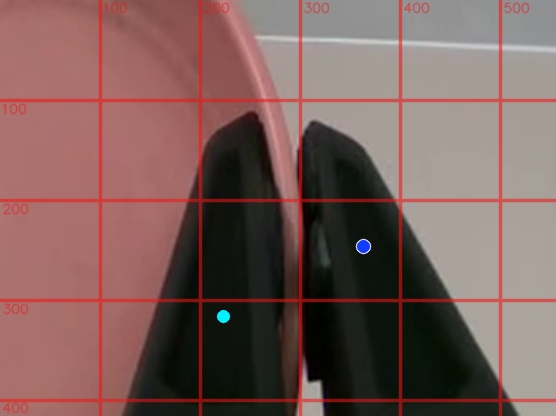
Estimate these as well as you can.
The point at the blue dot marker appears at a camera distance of 0.096m.
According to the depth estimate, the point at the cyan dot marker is 0.087m from the camera.
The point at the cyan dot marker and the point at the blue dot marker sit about 0.019m from each other.
